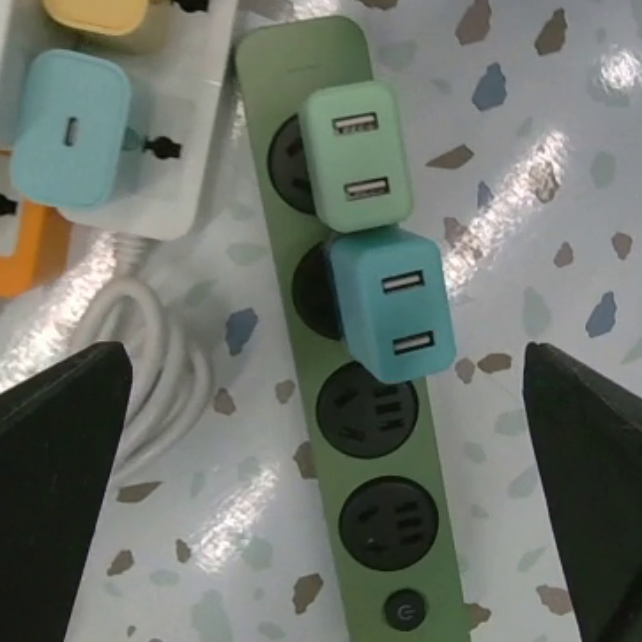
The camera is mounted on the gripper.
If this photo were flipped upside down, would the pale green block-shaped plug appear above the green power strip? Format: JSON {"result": "no"}
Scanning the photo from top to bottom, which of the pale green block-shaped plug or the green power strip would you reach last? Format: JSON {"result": "the green power strip"}
